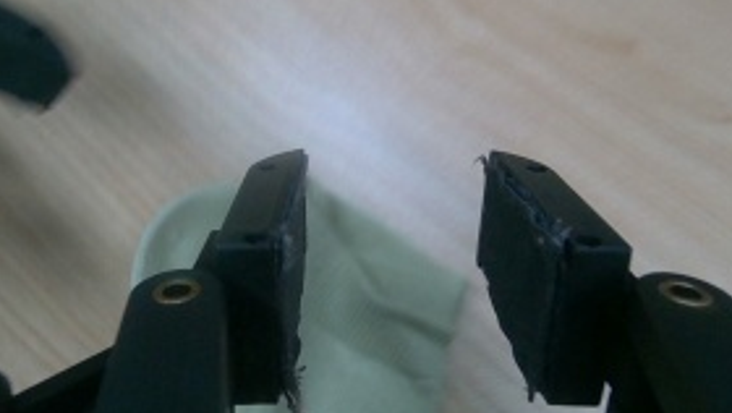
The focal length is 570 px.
What's the straight distance from the surface at (9,74) over to the surface at (552,396), in millimetres? about 134 mm
distance from camera to the surface at (524,64), in millimetres? about 208 mm
Judging by depth only, is the surface at (9,74) nearer to the viewer than the surface at (166,330)? no
I want to know how far the surface at (484,53) is from the surface at (325,409). Report lengths in millimetres. about 134 mm
How far would I have to move to get from the surface at (524,64) to the surface at (48,9) in a straight line, in millimetres? about 179 mm
How far off is the surface at (325,409) from whoever took this picture, in millimetres? about 159 mm
